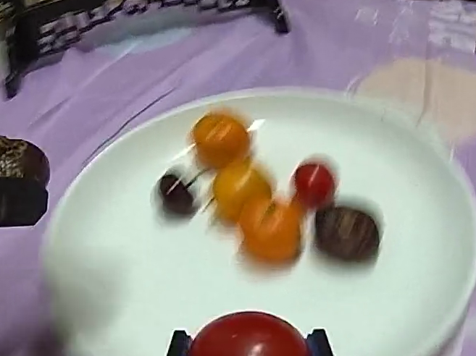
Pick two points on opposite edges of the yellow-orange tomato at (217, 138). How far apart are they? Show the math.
Real size ≈ 3.8 cm
Endpoints: (194, 146), (247, 130)
Apparent size = √((247 - 194)² + (146 - 130)²) = 55 px
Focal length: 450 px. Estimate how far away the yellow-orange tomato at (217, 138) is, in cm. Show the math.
Distance from the camera = focal length · real size / apparent size = 450 · 3.8 / 55 = 31.1 cm
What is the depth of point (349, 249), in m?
0.237
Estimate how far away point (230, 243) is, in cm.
27.2
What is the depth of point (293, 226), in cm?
24.4
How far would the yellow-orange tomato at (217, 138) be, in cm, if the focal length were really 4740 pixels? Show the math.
Distance from the camera = focal length · real size / apparent size = 4740 · 3.8 / 55 = 327.5 cm
